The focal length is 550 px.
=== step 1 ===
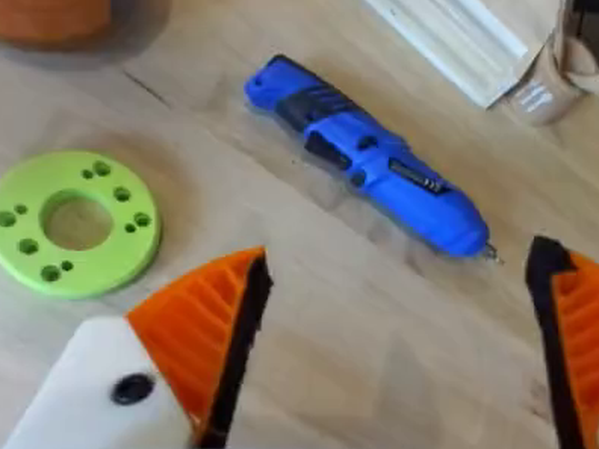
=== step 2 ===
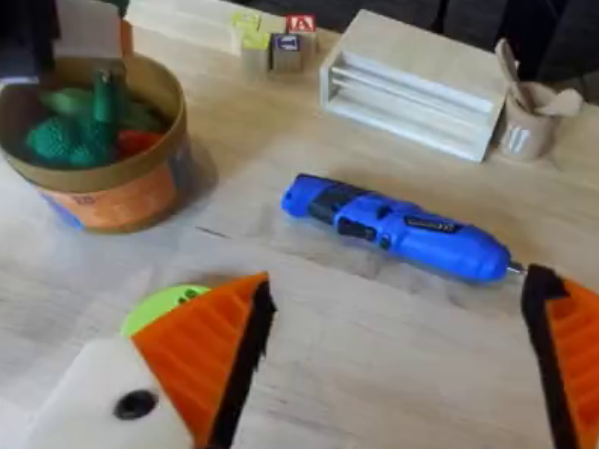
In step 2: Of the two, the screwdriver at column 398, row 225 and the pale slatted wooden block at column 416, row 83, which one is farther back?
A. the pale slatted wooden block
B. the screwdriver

A

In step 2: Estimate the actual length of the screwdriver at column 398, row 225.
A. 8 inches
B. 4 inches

A

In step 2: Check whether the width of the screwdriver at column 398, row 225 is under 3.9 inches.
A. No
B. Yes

B

